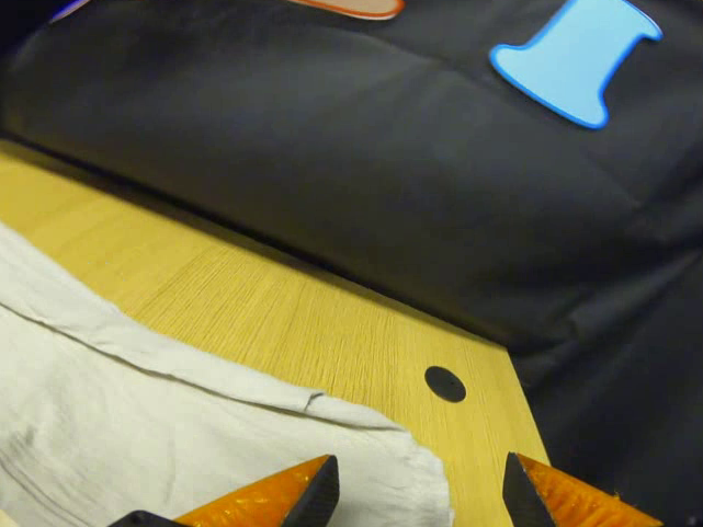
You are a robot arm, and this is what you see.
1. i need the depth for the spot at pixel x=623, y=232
The depth is 0.362 metres.
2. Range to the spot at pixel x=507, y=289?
It's roughly 0.445 metres from the lens.
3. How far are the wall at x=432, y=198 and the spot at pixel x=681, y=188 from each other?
It comes to 0.383 metres.
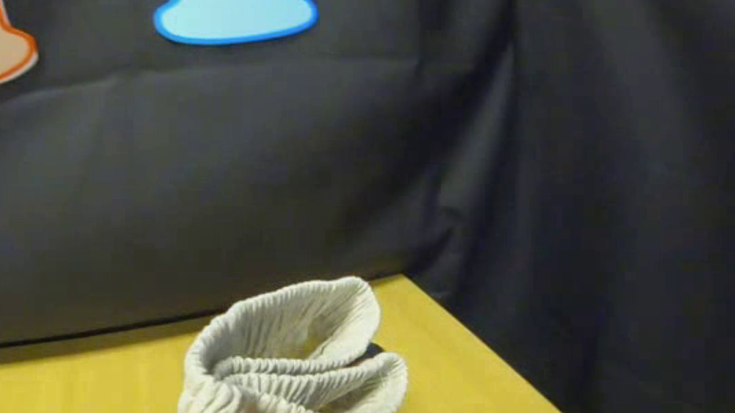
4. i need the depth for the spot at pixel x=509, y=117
The depth is 0.697 metres.
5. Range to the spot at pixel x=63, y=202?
It's roughly 0.357 metres from the lens.
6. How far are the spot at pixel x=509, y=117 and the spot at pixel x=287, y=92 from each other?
It comes to 0.405 metres.
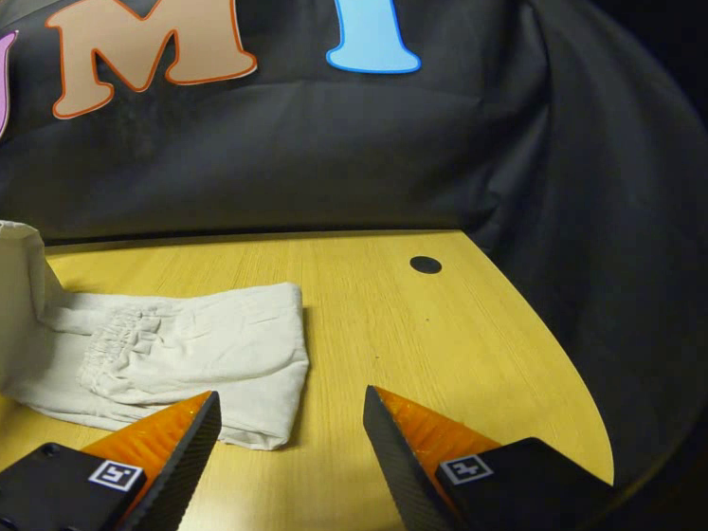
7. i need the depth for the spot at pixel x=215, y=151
The depth is 0.459 metres.
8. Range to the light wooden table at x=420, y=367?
It's roughly 0.328 metres from the lens.
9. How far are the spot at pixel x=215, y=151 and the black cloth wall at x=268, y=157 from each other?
It comes to 0.097 metres.
